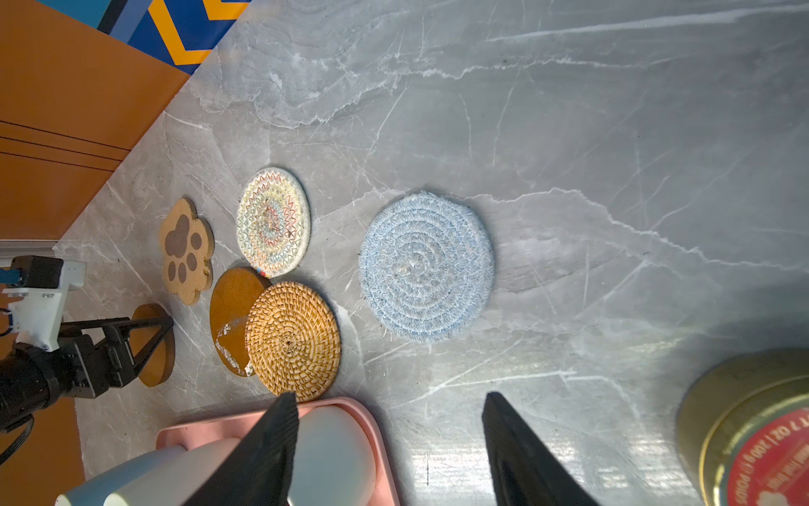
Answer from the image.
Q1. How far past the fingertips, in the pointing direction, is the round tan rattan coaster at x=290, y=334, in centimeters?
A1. 14.4

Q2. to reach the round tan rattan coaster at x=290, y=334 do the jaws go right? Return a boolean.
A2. False

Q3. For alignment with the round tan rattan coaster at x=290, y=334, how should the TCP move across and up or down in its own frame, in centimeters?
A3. 9.6 left, 10.4 down

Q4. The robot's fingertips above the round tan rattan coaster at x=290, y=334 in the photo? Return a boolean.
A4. False

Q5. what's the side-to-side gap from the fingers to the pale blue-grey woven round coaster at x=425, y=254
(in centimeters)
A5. 2.5 right

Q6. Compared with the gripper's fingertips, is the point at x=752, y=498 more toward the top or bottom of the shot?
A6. Bottom

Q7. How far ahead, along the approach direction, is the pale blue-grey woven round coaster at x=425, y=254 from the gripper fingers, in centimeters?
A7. 12.5

